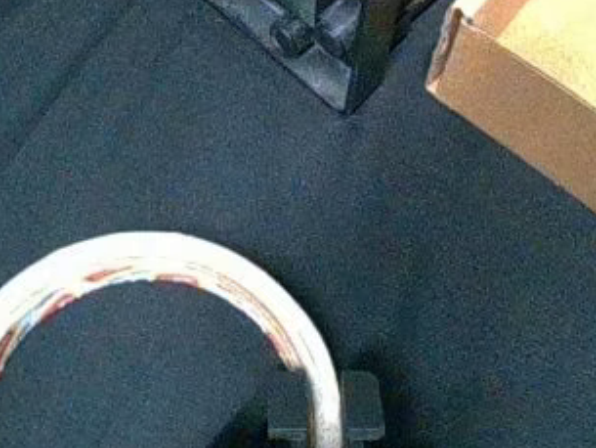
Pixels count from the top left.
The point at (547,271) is 0.0 centimeters above the tabletop.
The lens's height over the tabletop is 18.7 centimeters.
